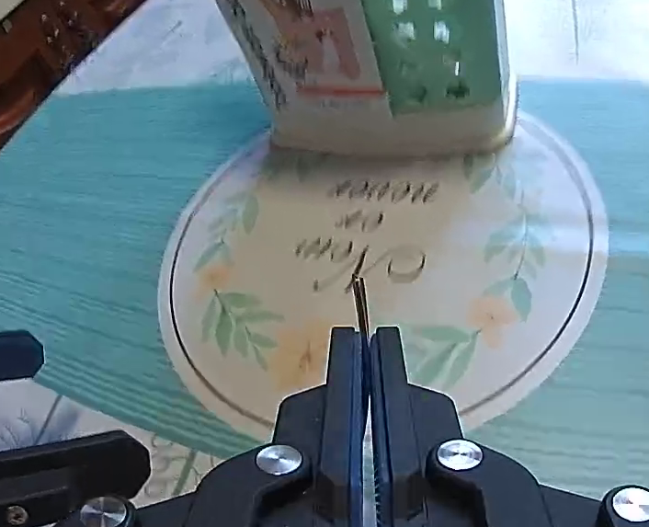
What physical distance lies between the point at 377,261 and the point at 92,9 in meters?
0.63

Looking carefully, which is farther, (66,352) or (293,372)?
(66,352)

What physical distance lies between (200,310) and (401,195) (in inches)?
4.60

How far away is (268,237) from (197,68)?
20.9 centimetres

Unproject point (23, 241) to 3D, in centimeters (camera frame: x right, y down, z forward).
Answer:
(-21.1, -1.1, 35.4)

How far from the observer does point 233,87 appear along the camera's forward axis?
0.39 m

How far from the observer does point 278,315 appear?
10.26 inches

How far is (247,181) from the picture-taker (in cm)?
32.4

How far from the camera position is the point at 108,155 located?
0.39 meters

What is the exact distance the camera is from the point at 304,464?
0.08m

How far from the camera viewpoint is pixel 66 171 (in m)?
0.39

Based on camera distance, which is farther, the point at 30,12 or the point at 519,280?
the point at 30,12

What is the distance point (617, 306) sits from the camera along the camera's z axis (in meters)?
0.21

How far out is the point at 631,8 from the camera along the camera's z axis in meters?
0.34

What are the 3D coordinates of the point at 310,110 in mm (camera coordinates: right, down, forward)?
(-9, -87, 314)

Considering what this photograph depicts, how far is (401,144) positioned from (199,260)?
0.419 feet

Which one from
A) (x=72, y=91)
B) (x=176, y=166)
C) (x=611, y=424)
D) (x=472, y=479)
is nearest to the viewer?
(x=472, y=479)

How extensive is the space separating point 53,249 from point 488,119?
0.916 feet

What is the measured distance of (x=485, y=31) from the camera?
0.829ft

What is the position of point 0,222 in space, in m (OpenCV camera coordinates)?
(-0.248, -0.026, 0.378)

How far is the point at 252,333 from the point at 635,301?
171mm

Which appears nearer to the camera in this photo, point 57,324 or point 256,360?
point 256,360

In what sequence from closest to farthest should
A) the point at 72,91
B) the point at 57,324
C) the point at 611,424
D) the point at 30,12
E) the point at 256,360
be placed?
the point at 611,424 < the point at 256,360 < the point at 57,324 < the point at 72,91 < the point at 30,12
